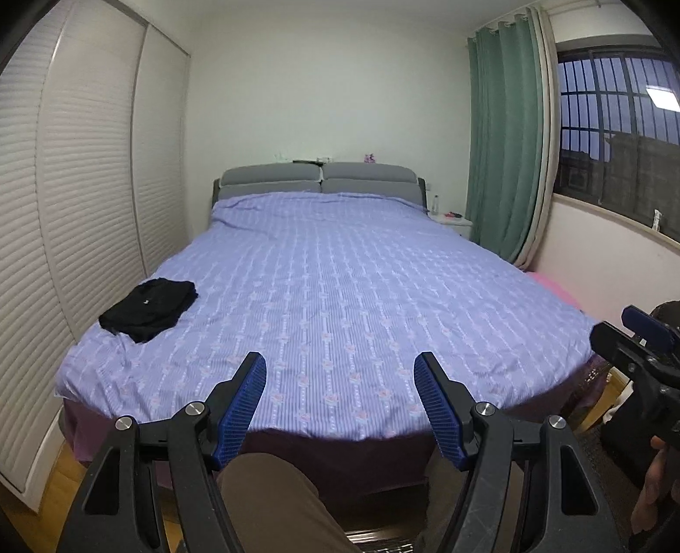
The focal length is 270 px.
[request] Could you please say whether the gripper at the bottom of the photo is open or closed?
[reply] It is open.
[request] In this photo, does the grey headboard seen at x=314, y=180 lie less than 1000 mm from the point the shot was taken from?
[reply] no
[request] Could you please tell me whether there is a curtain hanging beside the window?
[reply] Yes, a curtain is hanging beside the window.
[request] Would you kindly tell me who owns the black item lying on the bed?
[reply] I'm sorry, but I can't tell from the photo who owns it.
